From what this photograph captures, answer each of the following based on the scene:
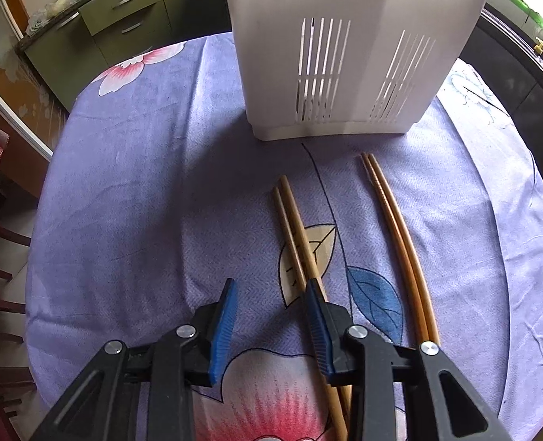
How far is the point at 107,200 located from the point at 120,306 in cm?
8.3

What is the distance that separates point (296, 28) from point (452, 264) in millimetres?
173

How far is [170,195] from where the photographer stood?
158 millimetres

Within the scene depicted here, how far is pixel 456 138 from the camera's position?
0.574ft

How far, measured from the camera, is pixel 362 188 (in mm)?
157

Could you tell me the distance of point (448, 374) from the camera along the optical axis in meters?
0.05

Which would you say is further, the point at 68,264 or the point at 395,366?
the point at 68,264

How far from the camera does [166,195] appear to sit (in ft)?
0.52

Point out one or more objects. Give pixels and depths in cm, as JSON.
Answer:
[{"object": "cloth", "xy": [134, 205], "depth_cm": 15.6}, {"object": "holder", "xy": [352, 47], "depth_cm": 9.6}]

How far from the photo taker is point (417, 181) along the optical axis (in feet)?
0.52

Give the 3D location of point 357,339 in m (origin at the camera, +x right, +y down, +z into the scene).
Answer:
(0.030, 0.041, 0.073)

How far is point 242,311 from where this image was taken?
0.429 ft

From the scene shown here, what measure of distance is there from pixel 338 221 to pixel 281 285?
0.05m

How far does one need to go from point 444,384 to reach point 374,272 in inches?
3.52

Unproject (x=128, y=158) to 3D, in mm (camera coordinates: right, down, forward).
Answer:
(-119, -53, 173)

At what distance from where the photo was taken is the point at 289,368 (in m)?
0.12

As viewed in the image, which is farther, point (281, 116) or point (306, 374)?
point (281, 116)

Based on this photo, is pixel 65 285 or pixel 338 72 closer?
pixel 338 72
